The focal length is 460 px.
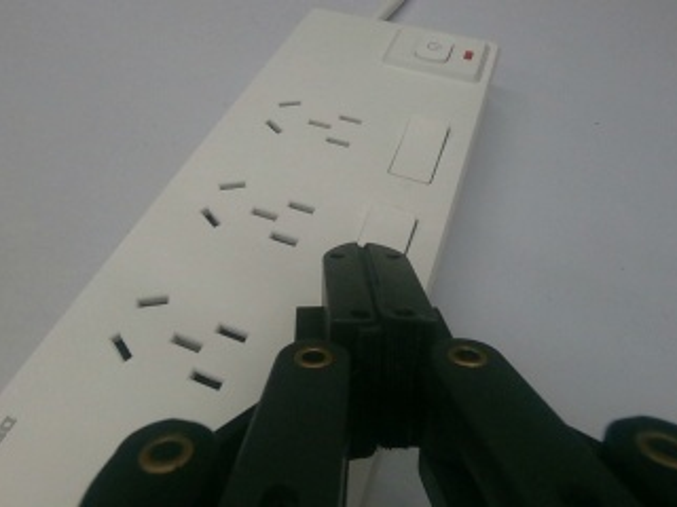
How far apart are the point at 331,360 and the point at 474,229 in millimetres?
119

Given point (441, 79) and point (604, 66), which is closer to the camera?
point (441, 79)

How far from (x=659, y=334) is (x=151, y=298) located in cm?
15.7

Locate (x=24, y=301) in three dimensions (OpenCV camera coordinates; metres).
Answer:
(-0.107, 0.016, 0.150)

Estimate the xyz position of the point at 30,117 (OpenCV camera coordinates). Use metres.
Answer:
(-0.139, -0.062, 0.198)

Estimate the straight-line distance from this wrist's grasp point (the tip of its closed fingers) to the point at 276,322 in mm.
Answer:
23

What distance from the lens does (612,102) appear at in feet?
0.73

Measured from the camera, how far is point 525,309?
0.512ft

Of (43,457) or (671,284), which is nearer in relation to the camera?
(43,457)

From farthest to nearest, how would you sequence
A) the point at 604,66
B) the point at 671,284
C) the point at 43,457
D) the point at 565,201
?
1. the point at 604,66
2. the point at 565,201
3. the point at 671,284
4. the point at 43,457

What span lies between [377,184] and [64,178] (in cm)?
12.8

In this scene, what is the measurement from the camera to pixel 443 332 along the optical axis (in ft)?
0.27

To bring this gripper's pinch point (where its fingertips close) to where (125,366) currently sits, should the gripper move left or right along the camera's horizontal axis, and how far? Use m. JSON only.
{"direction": "left", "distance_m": 0.055}

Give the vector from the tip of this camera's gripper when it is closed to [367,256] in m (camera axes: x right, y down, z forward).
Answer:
(0.004, -0.006, -0.011)

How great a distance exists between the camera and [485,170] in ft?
0.64

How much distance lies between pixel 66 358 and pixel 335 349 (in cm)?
7.8

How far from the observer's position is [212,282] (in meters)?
0.13

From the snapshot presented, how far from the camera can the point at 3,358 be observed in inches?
5.44

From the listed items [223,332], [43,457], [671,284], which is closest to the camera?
[43,457]

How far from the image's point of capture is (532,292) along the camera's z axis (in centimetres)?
16.0

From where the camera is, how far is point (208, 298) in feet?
0.41

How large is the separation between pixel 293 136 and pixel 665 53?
21.2 centimetres

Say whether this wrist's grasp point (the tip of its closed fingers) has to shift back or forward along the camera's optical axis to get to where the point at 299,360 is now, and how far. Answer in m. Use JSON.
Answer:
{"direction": "back", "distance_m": 0.041}

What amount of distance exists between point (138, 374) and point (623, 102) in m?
0.24

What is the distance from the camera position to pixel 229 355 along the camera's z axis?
0.12 meters

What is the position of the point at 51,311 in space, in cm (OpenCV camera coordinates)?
(-9.6, 2.0, 14.8)

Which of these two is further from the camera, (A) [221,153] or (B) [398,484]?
(A) [221,153]
